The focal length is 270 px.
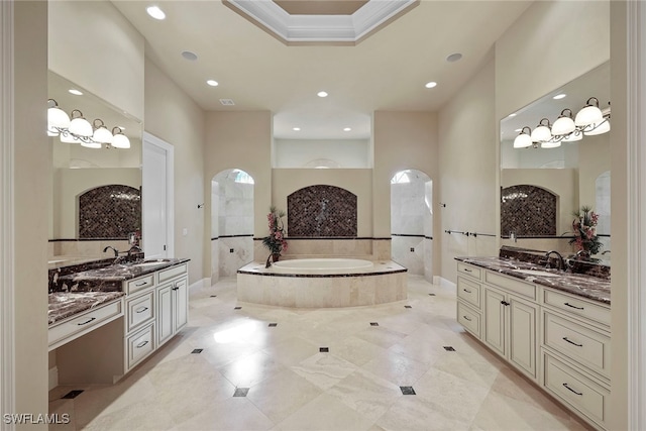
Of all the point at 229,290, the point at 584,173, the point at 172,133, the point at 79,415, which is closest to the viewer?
the point at 79,415

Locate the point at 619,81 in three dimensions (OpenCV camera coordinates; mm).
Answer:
(1081, -490, 983)

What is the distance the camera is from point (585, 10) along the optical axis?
226cm

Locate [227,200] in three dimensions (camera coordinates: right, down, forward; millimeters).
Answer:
(-2241, -356, 6332)

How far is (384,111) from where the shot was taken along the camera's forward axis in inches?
219

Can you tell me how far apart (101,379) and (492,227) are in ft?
14.6

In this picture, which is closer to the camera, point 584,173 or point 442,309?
point 584,173

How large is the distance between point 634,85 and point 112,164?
3.68 metres

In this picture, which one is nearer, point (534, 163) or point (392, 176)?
point (534, 163)

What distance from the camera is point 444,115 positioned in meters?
5.27

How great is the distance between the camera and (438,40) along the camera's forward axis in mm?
3354

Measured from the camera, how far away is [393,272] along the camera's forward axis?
437 cm

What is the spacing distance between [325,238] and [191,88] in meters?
3.68

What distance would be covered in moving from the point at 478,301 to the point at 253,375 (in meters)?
2.32

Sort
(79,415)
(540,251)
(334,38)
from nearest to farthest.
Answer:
(79,415), (540,251), (334,38)

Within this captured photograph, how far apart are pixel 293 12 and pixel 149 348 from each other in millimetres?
3968

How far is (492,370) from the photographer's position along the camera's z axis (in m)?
2.36

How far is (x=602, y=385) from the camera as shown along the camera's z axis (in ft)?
5.17

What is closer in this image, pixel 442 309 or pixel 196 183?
pixel 442 309

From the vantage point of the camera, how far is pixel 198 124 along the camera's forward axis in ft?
17.1

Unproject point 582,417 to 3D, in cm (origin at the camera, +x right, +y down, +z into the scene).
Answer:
(162, 126, 168)

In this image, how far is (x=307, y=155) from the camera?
7457 mm

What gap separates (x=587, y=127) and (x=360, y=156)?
555 cm
